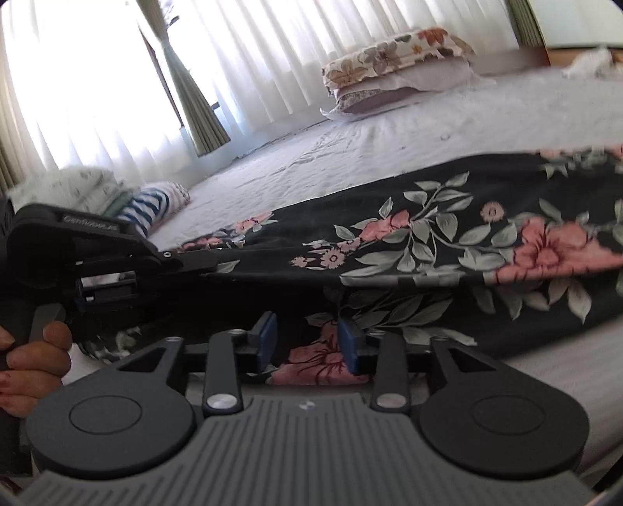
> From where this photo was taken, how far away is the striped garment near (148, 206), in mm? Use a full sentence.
The distance between the lens and the striped garment near (148, 206) is 925 millimeters.
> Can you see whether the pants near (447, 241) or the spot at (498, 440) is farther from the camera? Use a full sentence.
Of the pants near (447, 241) and the spot at (498, 440), the one with the larger depth is the pants near (447, 241).
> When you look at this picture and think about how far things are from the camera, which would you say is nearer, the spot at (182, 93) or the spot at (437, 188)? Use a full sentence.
Of the two, the spot at (182, 93) and the spot at (437, 188), the one nearest the camera is the spot at (437, 188).
